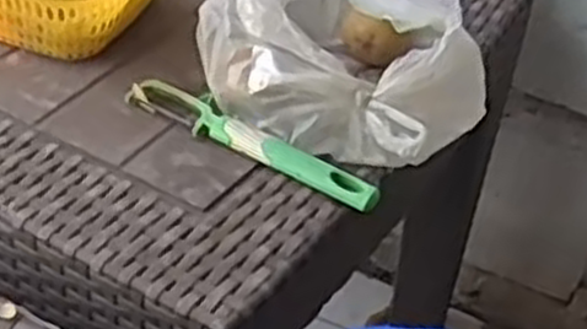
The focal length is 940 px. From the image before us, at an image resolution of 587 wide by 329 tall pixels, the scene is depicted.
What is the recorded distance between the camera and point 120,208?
53.7cm

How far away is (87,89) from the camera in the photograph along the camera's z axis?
2.025ft

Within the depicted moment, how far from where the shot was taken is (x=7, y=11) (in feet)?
1.95

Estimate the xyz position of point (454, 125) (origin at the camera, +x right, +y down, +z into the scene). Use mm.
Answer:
(100, -24, 587)

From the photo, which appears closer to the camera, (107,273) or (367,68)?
(107,273)

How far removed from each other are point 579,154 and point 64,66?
21.17 inches

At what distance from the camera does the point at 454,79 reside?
0.59 meters

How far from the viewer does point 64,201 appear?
21.11 inches

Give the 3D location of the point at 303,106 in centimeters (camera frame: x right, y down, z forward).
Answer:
(0.6, -3.6, 58.2)

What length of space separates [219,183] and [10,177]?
0.12 metres

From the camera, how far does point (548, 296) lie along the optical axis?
1058 millimetres

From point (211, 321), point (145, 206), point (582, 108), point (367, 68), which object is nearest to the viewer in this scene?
point (211, 321)

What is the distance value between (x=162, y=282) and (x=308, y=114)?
146 millimetres

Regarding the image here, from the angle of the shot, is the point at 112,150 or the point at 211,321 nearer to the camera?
the point at 211,321

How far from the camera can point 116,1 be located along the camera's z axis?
60.6 centimetres

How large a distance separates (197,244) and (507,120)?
51.4 centimetres

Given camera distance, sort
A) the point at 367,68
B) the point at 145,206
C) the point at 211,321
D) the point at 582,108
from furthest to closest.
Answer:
1. the point at 582,108
2. the point at 367,68
3. the point at 145,206
4. the point at 211,321

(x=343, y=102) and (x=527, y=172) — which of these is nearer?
(x=343, y=102)

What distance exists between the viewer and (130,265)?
506 mm

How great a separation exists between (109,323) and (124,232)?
5.4cm

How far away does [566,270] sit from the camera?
103.0 cm

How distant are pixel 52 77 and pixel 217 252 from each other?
190 mm

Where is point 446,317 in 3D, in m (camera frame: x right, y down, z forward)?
(0.172, 0.172, 1.071)
